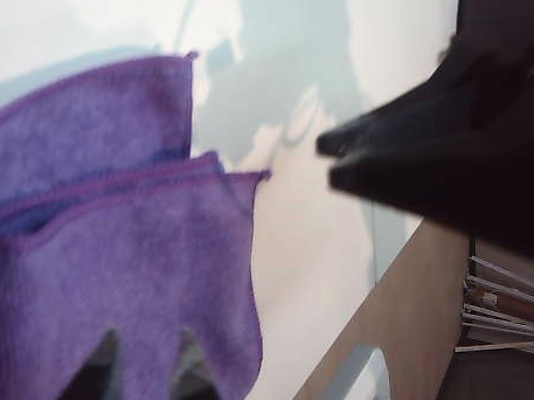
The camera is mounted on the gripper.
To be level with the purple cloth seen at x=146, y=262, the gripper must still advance 8.9 cm.
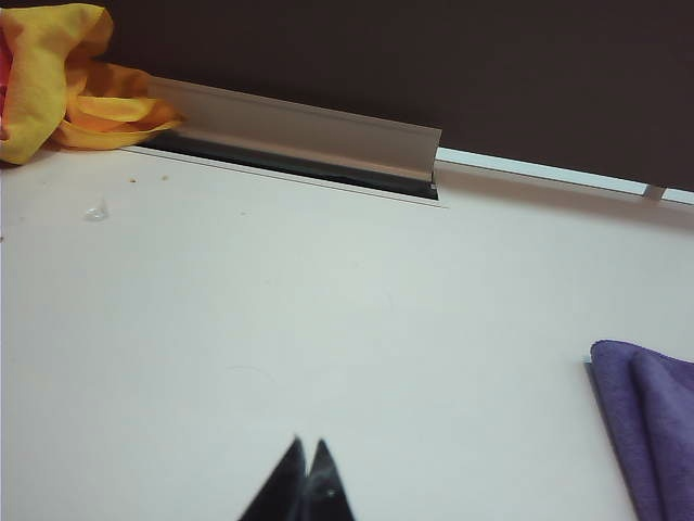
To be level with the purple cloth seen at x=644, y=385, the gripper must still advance 16.9 cm.
